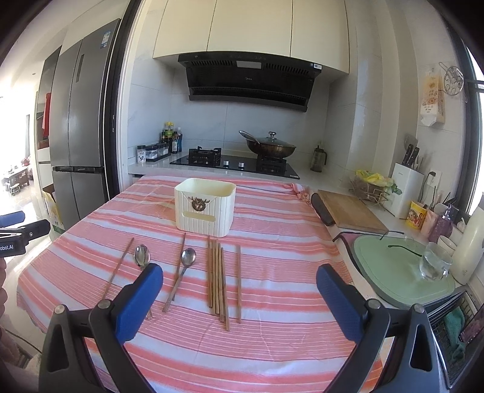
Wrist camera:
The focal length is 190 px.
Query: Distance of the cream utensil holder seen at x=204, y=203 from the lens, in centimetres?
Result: 48.0 cm
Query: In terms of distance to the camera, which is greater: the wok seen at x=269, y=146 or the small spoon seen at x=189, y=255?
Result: the wok
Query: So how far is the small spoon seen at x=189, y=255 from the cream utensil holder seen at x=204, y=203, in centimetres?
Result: 14.2 cm
